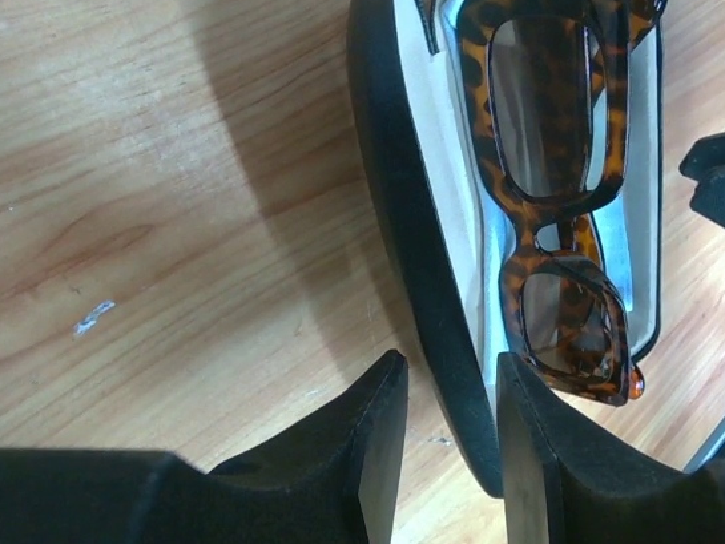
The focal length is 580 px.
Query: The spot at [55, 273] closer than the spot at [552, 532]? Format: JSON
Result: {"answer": false}
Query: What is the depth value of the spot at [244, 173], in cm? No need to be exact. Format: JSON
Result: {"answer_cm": 14}
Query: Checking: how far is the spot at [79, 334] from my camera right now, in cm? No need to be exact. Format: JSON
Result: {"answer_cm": 13}
